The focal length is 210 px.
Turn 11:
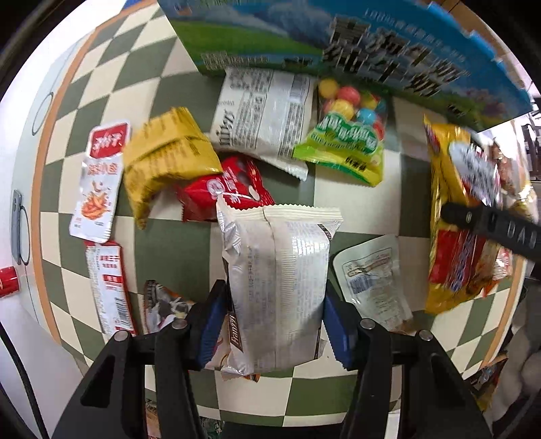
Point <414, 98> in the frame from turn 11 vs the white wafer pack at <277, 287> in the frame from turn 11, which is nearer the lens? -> white wafer pack at <277, 287> in the frame from turn 11
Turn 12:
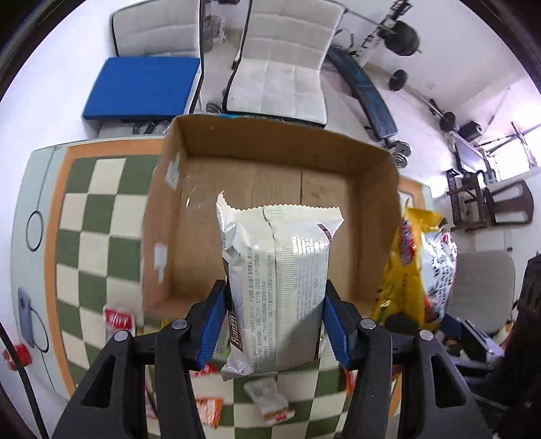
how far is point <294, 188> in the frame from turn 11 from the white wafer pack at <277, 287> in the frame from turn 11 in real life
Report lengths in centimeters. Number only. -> 8.9
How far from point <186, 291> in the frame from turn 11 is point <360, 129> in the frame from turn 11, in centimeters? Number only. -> 19.8
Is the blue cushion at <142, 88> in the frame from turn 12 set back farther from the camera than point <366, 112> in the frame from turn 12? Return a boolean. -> false
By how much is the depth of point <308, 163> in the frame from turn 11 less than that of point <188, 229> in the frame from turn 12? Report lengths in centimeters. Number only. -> 15.1
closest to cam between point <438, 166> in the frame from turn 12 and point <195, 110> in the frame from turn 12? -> point <195, 110> in the frame from turn 12
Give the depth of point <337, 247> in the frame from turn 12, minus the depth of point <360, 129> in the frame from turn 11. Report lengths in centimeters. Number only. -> 21.2
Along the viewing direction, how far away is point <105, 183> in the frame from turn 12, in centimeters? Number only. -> 29.0
